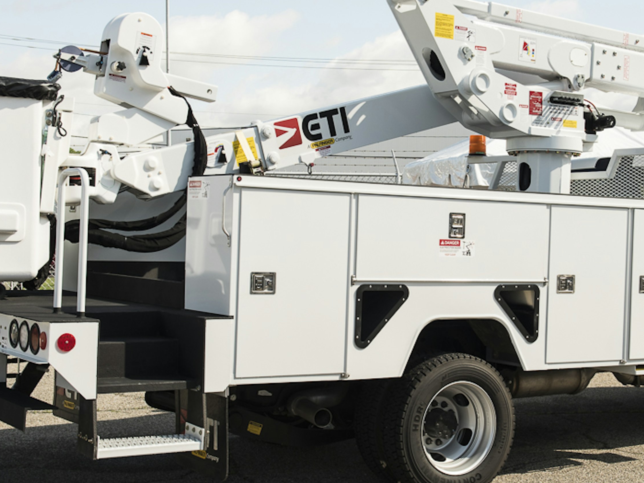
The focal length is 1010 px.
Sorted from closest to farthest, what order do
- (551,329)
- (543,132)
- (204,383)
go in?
(204,383)
(551,329)
(543,132)

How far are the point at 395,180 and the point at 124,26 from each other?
10.9ft

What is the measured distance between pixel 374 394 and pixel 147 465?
1.97 m

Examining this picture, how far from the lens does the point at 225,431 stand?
5.13 meters

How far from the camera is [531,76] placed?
24.7 ft

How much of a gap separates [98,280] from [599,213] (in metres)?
3.36

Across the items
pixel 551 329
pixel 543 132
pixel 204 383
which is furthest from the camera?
pixel 543 132

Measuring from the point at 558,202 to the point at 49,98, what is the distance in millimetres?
3048

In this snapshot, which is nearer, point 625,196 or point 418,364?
point 418,364

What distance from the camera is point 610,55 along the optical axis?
7.77m

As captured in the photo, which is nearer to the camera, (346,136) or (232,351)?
(232,351)

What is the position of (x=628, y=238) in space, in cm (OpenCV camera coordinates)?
(202, -2, 652)

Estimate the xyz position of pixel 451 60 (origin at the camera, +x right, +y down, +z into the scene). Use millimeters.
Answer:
(895, -1253, 6904)

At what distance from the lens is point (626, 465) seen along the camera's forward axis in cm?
694

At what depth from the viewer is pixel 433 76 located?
7072 mm

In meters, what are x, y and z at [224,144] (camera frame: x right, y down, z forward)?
(-0.66, -0.66, 6.92)

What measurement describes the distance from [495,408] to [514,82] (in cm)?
245

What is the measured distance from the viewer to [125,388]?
5050 millimetres

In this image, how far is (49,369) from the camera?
5101mm

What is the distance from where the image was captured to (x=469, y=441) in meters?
6.12

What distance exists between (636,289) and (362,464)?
2208 millimetres

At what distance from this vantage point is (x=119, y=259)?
700cm

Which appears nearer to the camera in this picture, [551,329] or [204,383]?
[204,383]
